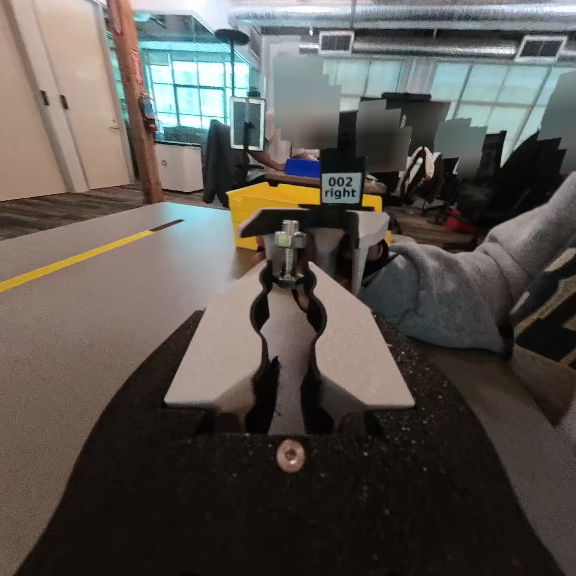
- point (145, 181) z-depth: 319.6 cm.
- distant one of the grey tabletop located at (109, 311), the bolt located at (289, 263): The grey tabletop.
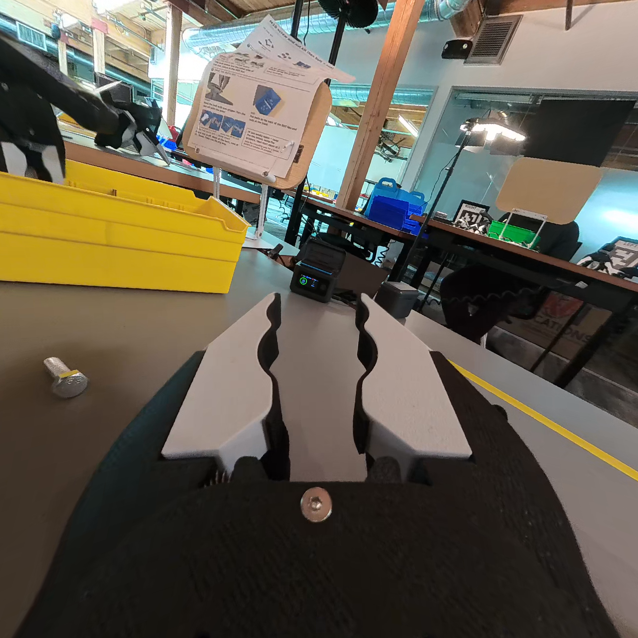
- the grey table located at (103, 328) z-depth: 24.6 cm.
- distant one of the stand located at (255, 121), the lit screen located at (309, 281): The stand.
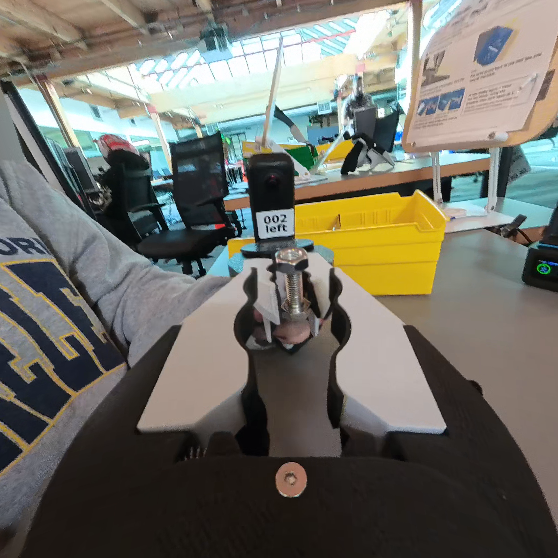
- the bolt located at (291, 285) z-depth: 14.8 cm.
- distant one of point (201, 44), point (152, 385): Point (201, 44).
